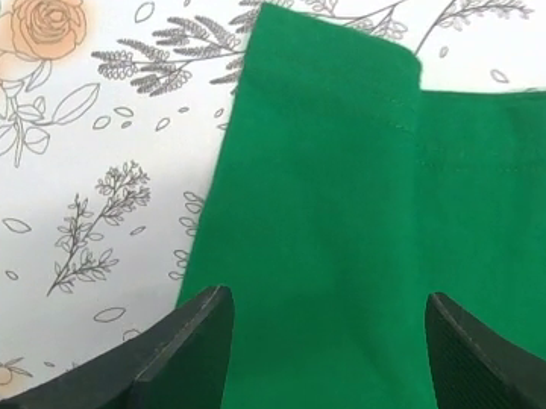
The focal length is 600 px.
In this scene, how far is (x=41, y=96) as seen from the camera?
0.720ft

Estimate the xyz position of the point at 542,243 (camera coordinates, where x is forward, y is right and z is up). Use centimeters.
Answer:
(20.3, 9.6, -1.4)

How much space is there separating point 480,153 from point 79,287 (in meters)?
0.149

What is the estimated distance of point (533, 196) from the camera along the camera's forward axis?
20.4 cm

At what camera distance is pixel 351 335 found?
0.664 ft

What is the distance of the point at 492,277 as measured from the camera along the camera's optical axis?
20.3 centimetres

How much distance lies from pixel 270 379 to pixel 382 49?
4.82 inches

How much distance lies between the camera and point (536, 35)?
209mm

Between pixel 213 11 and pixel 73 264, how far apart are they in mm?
102

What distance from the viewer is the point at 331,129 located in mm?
208

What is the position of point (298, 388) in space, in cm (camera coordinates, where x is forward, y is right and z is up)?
(20.2, 0.9, -6.3)

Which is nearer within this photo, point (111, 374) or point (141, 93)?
point (111, 374)

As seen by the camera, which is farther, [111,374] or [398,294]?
[398,294]

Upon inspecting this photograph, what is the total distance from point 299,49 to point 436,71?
0.162 ft

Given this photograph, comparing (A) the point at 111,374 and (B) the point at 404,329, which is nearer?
(A) the point at 111,374

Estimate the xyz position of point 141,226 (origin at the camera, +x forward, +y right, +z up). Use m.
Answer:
(0.215, -0.046, -0.008)

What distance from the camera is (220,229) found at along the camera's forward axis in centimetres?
21.1

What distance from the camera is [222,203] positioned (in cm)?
21.2

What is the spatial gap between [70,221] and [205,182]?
5.0 cm

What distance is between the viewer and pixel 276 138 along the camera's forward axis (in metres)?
0.211

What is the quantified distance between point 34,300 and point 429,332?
14.6 cm
